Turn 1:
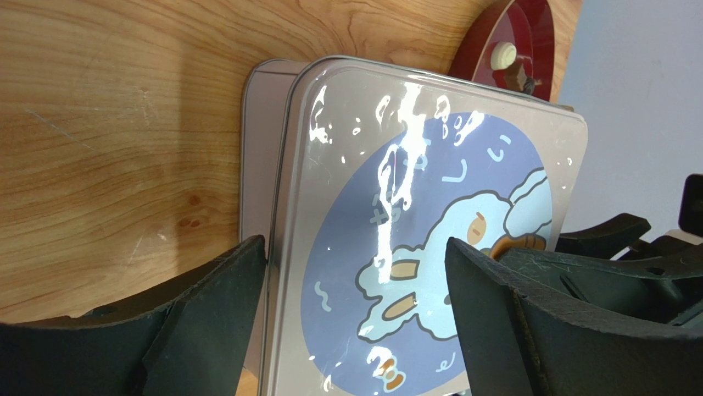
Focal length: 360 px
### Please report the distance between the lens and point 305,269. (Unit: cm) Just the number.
14.1

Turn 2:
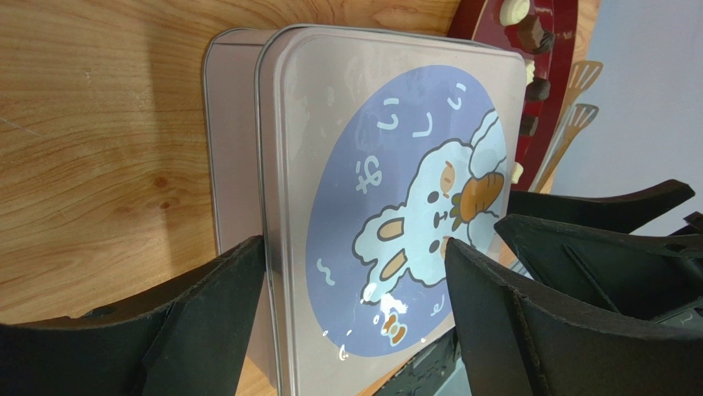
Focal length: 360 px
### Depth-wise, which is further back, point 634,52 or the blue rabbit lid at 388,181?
point 634,52

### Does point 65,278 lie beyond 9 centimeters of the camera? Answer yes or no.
yes

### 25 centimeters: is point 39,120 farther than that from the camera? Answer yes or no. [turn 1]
no

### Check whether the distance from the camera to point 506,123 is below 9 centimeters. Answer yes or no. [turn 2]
no

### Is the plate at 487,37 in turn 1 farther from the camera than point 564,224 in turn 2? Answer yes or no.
yes

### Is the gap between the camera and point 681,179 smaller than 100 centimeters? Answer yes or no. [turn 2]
yes

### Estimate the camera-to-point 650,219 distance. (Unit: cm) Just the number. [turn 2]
23.8

